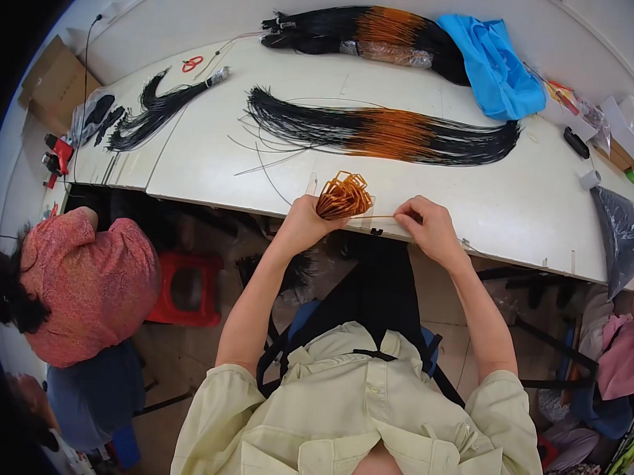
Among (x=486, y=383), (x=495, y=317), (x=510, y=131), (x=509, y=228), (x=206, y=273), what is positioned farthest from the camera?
(x=206, y=273)

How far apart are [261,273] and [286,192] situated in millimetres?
161

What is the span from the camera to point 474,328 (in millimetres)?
290

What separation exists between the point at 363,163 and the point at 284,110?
0.217 m

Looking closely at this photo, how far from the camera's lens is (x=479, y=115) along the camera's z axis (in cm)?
41.3

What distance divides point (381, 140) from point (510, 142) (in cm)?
31.3

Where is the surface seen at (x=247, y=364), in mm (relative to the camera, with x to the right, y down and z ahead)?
(-115, 194, 333)

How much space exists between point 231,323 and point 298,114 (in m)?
0.411

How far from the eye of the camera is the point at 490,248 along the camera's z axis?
1.133ft

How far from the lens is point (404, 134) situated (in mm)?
409

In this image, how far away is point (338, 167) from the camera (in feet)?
1.378

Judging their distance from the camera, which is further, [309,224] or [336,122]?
[336,122]

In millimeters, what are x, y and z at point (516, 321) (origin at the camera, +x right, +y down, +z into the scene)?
(1007, 434, 876)

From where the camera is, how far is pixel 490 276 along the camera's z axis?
985 mm

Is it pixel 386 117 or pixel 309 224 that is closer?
pixel 309 224

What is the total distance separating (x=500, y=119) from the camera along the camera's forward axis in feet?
1.295

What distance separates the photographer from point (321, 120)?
0.445 m

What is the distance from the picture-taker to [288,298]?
110.5 cm

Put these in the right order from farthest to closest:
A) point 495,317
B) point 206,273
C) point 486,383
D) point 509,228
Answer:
point 206,273, point 509,228, point 495,317, point 486,383

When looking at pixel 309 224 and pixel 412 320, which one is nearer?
pixel 309 224

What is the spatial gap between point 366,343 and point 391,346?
0.170 feet

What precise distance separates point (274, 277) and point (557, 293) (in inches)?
62.38

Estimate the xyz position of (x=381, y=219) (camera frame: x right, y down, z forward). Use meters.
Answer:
(0.104, -0.030, 0.386)
